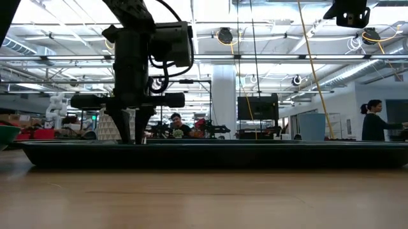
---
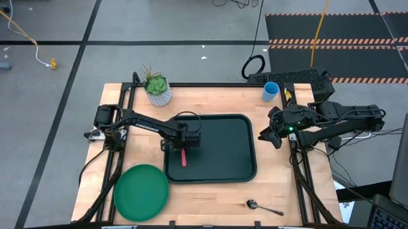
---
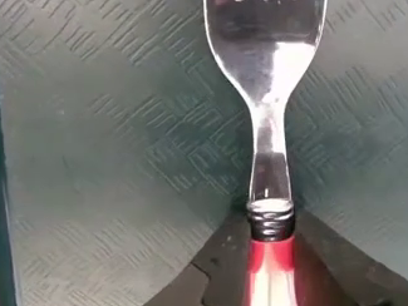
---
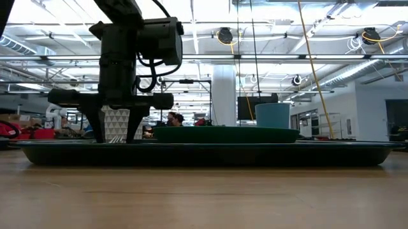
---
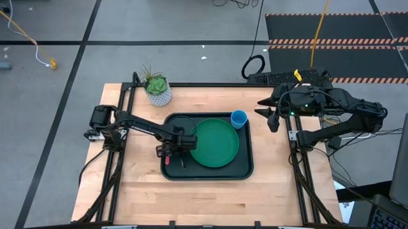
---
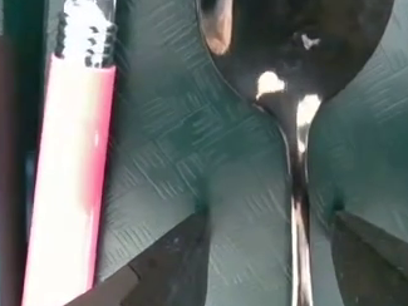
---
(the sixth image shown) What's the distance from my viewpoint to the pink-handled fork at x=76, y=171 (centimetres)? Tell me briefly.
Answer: Somewhere near 9.8 centimeters.
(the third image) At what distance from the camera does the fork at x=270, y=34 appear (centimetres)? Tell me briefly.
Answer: Looks like 9.1 centimeters.
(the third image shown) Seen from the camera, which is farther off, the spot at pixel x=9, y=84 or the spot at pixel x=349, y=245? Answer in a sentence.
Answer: The spot at pixel x=9, y=84 is the farther one.
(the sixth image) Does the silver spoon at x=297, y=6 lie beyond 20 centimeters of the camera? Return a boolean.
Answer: false
